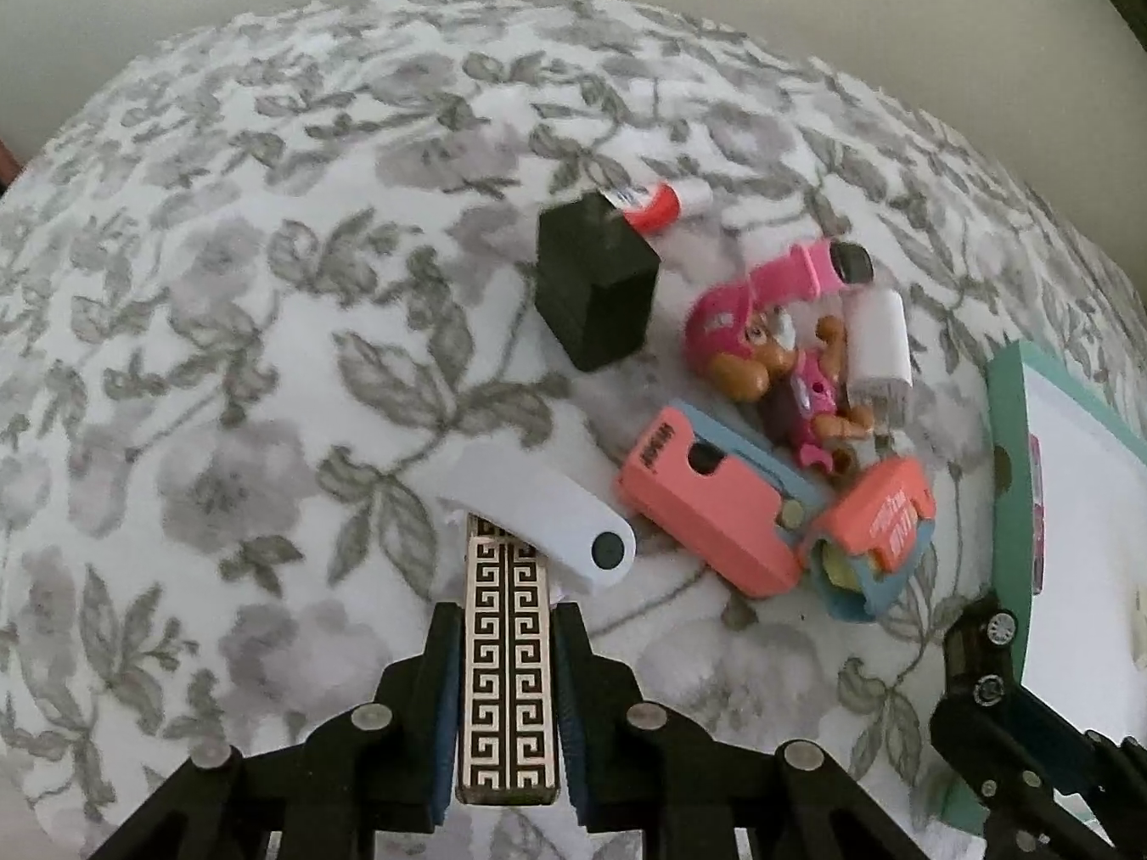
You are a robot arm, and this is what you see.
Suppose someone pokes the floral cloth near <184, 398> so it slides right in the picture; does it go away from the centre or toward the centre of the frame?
toward the centre
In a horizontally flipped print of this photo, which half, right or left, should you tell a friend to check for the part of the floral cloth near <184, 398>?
right
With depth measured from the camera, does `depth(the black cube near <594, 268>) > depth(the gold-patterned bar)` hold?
yes
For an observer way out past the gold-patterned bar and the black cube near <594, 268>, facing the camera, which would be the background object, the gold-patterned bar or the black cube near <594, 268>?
the gold-patterned bar
